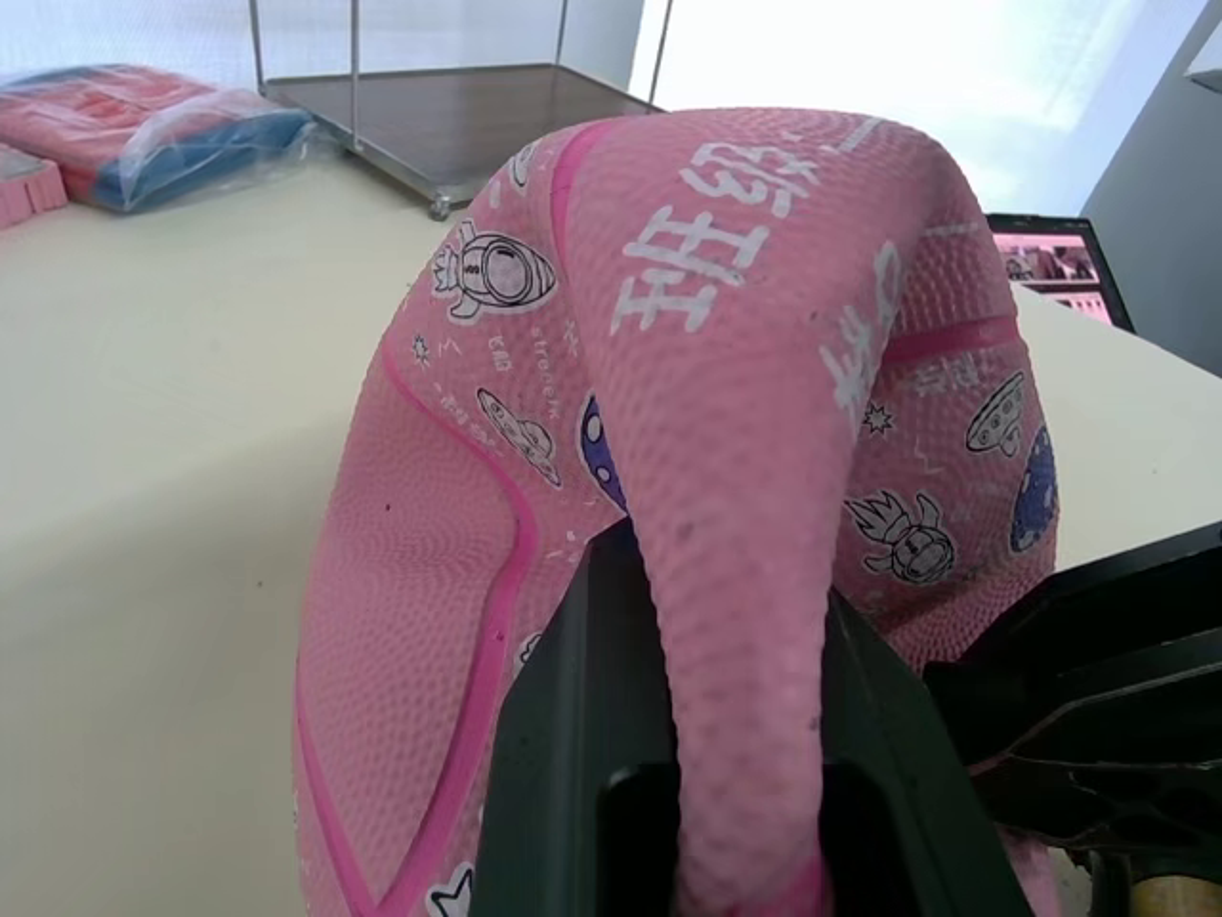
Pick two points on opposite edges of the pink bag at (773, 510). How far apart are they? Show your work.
Actual span ≈ 12.5 cm
Endpoints: (326, 515), (1056, 508)
Span in the image = √((1056 - 326)² + (515 - 508)²) = 730 px
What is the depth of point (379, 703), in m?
0.111
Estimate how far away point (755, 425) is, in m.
0.060
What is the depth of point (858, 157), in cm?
8.1
